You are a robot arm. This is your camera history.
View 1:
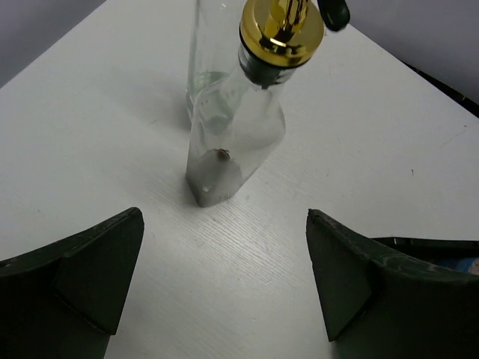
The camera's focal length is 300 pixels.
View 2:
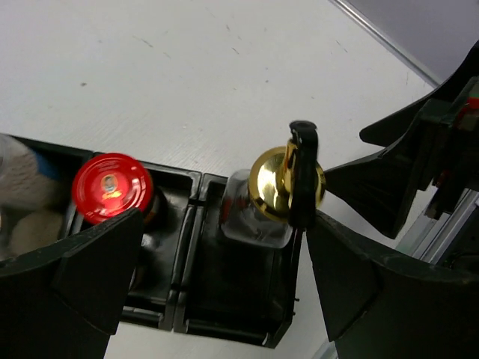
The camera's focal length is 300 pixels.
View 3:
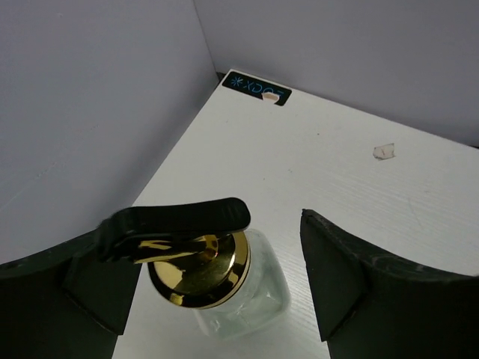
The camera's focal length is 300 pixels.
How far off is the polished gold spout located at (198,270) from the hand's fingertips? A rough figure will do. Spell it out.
five centimetres

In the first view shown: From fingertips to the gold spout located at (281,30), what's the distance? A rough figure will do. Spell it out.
nine centimetres

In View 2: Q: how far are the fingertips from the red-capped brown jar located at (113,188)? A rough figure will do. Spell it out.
fourteen centimetres

